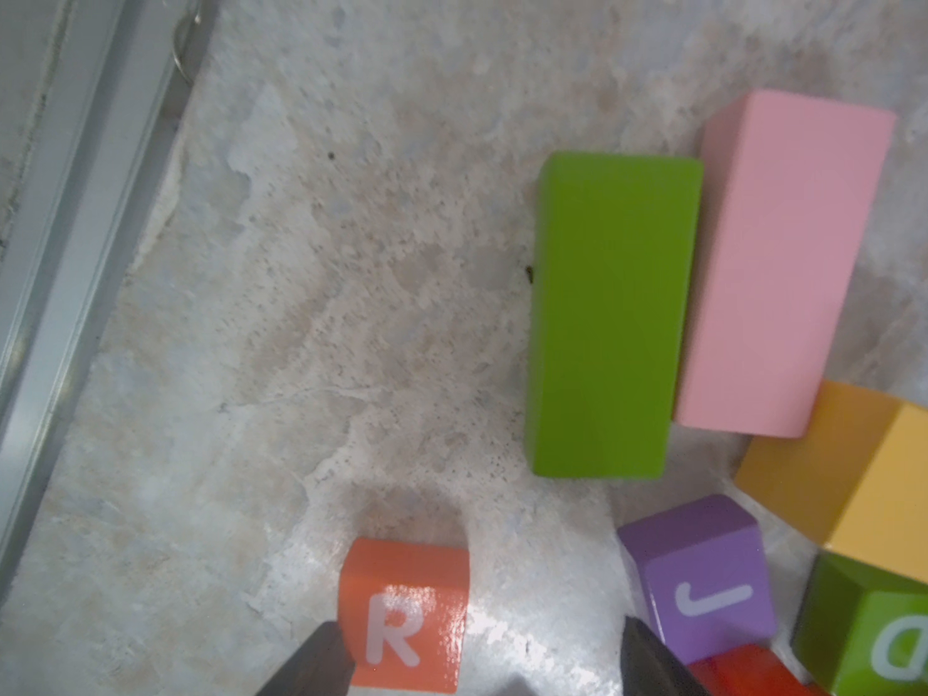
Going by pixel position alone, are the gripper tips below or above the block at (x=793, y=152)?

below

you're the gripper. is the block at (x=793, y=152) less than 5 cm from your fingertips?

no

